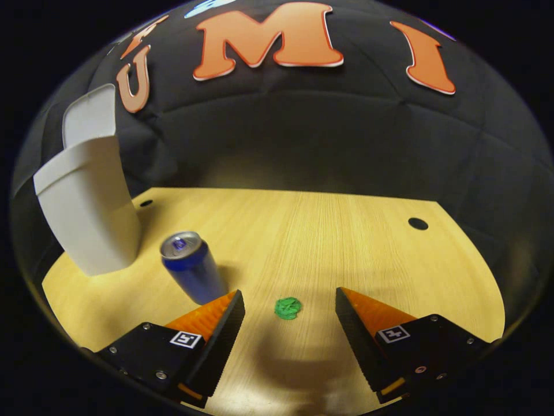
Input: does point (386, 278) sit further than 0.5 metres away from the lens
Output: Nope
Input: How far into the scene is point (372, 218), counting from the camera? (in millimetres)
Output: The camera is 371 millimetres from point (372, 218).
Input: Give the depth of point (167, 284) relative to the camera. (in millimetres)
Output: About 245 millimetres from the camera.
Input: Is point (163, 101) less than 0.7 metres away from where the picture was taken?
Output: Yep
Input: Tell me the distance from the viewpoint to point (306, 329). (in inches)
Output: Close to 7.0 inches.
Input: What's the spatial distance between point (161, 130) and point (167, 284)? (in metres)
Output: Roughly 0.502 metres in a straight line.
